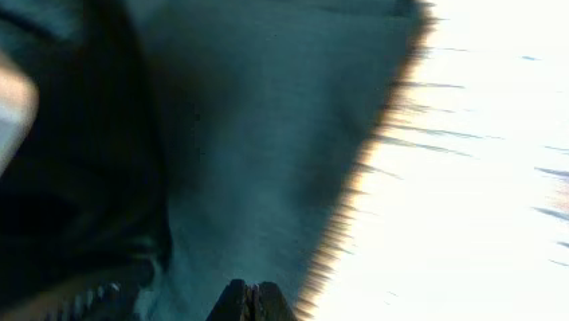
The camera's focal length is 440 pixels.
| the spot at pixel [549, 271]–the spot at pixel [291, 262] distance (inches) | 3.1 |
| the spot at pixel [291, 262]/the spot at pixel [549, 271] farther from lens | spot at pixel [291, 262] |
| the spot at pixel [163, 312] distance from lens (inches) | 7.8 |
